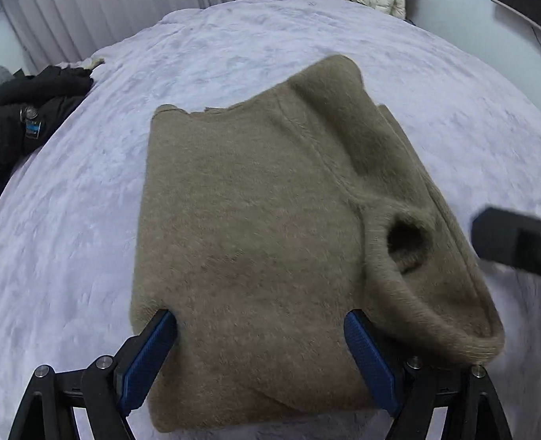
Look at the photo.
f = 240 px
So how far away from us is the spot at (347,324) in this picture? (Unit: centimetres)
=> 10.2cm.
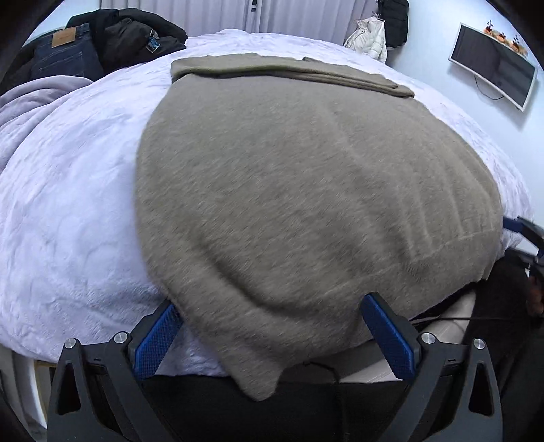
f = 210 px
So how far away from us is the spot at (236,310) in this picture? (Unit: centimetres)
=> 8.6cm.
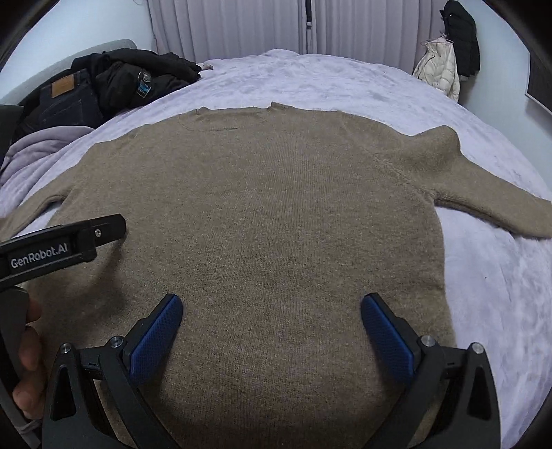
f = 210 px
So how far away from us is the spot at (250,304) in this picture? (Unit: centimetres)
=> 9.8cm.
